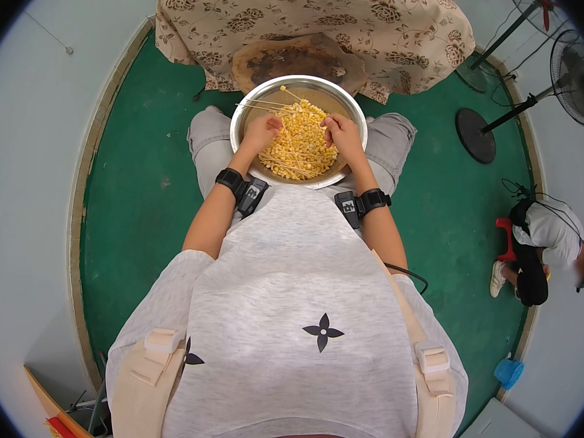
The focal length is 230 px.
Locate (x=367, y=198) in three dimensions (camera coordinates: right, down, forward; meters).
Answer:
(0.135, -0.037, 0.383)

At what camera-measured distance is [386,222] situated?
1.194ft

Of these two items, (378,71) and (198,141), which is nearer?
(198,141)

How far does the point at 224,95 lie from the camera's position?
105.5 centimetres

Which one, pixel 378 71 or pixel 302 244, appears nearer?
pixel 302 244

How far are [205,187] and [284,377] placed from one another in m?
0.430

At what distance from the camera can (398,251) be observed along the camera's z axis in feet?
1.149

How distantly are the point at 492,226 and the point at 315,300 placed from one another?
1.516 meters

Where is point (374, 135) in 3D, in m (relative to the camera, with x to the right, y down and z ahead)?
(0.200, -0.204, 0.496)

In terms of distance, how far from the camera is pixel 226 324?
0.549 feet

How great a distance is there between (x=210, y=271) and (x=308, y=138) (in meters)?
0.404

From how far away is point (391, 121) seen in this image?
523 mm

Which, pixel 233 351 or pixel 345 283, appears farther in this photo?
pixel 345 283

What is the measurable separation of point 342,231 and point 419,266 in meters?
0.875

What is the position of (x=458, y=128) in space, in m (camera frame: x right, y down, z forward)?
(1.064, -0.591, 1.063)

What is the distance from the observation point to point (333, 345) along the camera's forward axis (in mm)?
175

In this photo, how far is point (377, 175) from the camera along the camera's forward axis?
454 mm

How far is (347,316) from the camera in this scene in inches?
7.74

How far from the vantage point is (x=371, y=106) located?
109.5 cm

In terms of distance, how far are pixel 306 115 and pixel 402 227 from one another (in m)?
0.756

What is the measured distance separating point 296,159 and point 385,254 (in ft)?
0.994

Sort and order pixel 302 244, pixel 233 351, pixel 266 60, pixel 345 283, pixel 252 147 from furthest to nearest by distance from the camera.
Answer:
pixel 266 60
pixel 252 147
pixel 302 244
pixel 345 283
pixel 233 351

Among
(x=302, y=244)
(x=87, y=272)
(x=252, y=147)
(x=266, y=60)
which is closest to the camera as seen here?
(x=302, y=244)
